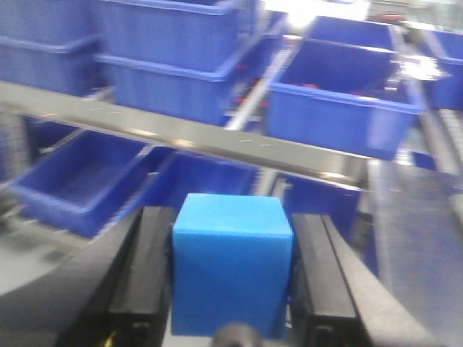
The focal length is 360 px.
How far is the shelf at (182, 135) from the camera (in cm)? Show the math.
True size ~ 7.7 cm
Opposite edges: (180, 148), (186, 120)
Size in pixels = sqrt((186 - 180)**2 + (148 - 120)**2) = 29 px
Depth = focal length * true size / size in pixels = 360 * 7.7 / 29 = 95.6 cm
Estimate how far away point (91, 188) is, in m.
1.639
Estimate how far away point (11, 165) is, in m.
1.384
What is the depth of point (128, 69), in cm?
96.5
